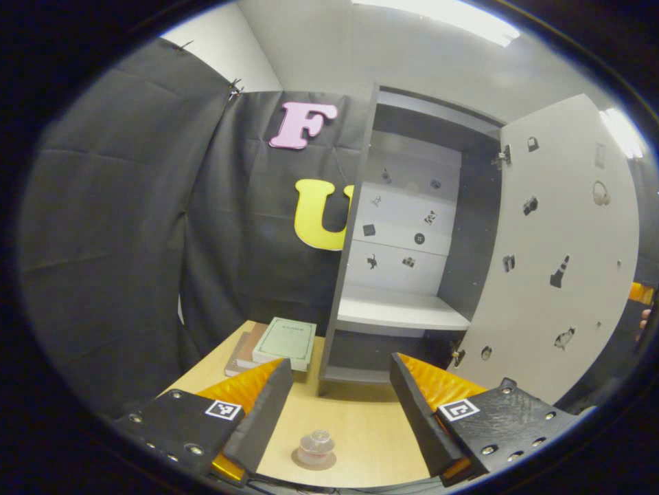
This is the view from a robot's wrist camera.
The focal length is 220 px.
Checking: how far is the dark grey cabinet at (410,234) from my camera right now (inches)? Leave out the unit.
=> 28.7
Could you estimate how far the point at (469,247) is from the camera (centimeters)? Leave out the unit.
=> 57.2
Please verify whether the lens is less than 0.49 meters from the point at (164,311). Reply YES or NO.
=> NO
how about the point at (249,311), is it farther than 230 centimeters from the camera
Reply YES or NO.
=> NO
